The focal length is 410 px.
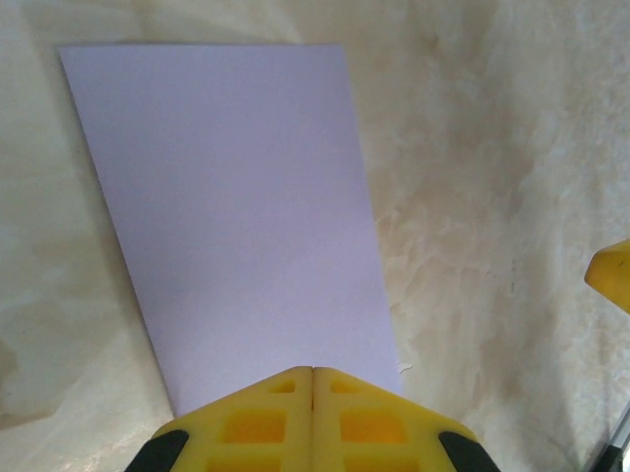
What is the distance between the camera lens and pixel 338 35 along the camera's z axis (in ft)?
0.509

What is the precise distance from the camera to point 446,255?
207 millimetres

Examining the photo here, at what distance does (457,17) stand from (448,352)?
0.563 feet

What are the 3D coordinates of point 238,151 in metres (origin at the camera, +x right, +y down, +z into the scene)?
(-0.025, -0.027, 0.130)

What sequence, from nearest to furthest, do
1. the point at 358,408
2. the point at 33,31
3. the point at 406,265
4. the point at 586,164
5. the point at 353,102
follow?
the point at 358,408, the point at 33,31, the point at 353,102, the point at 406,265, the point at 586,164

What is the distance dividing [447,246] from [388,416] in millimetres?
149

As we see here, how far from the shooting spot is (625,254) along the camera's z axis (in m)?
0.171

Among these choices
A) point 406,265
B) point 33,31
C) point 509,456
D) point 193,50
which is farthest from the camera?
point 509,456

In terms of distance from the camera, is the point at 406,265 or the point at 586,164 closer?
the point at 406,265

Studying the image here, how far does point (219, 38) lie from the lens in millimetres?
125

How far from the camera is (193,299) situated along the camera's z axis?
12.2 centimetres

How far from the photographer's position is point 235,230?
131 mm

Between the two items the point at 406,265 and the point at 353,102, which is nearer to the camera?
the point at 353,102

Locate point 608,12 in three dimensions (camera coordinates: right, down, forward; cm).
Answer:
(25.0, -19.0, 34.7)

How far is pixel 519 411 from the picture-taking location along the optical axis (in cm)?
26.9

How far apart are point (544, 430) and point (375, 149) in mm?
263

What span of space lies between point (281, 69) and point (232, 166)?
40 millimetres

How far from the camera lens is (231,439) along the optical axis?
0.070m

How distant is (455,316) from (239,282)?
13.2cm

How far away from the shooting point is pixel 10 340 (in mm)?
94

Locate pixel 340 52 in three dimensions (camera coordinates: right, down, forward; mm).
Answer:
(10, -71, 156)

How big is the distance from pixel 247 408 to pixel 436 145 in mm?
164
